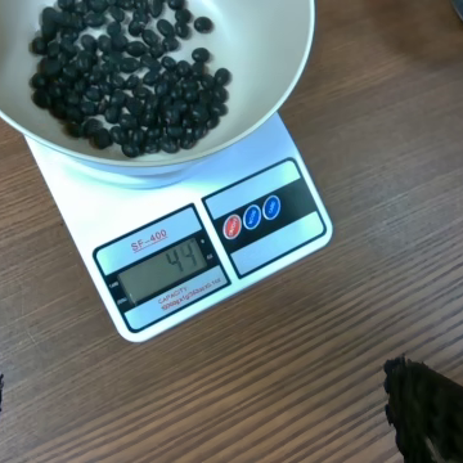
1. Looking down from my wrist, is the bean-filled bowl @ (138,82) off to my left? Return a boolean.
true
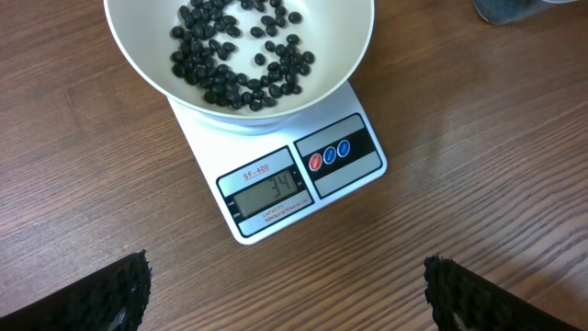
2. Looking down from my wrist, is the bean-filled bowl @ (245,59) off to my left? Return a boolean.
true
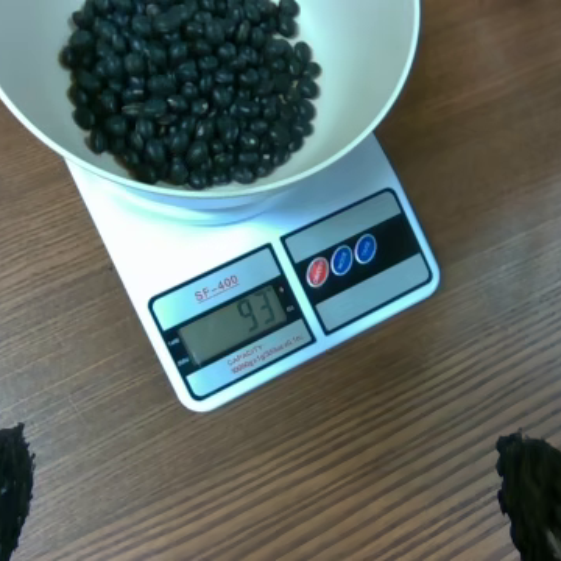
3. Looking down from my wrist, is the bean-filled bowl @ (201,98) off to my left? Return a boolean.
true
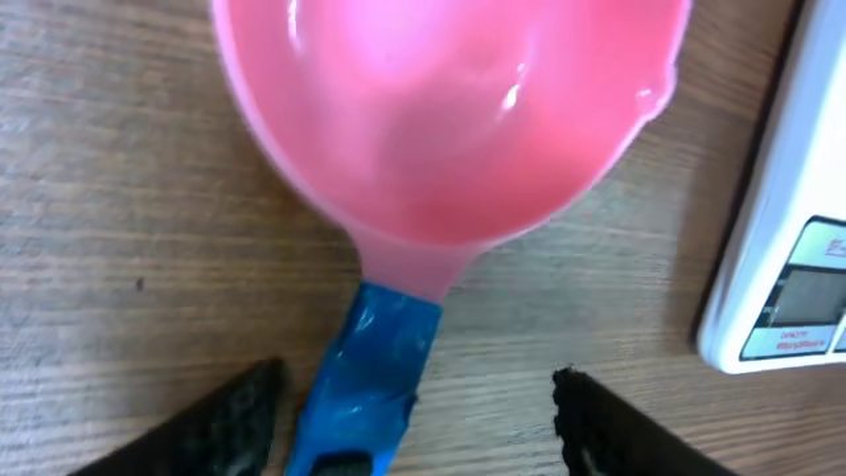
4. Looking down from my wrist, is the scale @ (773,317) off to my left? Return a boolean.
false
